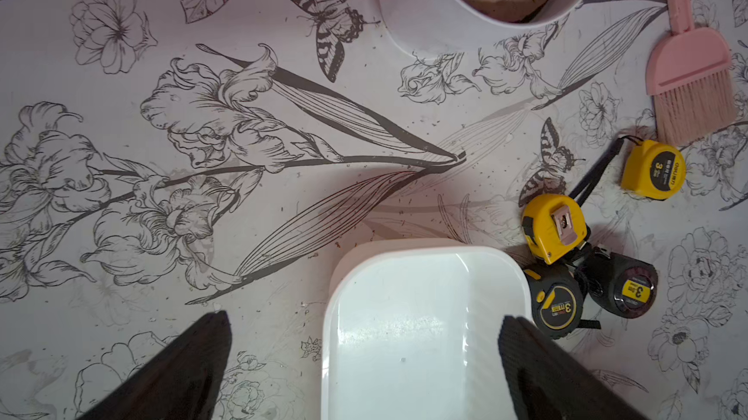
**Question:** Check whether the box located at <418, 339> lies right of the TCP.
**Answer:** Yes

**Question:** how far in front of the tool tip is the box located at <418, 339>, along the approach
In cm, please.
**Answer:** 11.8 centimeters

